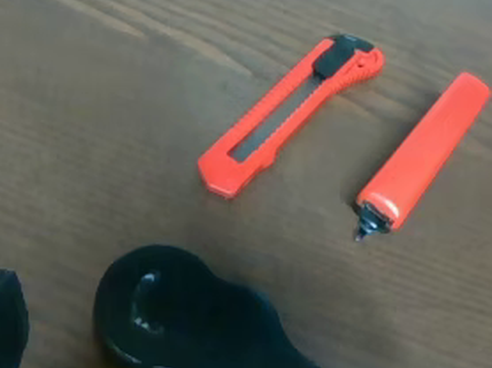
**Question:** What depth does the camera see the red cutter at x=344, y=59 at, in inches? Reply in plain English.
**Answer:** Relative to the camera, the red cutter at x=344, y=59 sits at a depth of 12.8 inches.

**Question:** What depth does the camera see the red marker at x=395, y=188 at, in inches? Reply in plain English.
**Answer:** Relative to the camera, the red marker at x=395, y=188 sits at a depth of 10.1 inches.

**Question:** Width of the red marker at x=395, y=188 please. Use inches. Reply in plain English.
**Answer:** The physical width of the red marker at x=395, y=188 comes out to 0.8 inches.

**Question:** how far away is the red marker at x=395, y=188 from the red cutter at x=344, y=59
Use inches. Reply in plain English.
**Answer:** The direct distance between the red cutter at x=344, y=59 and the red marker at x=395, y=188 works out to 3.8 inches.

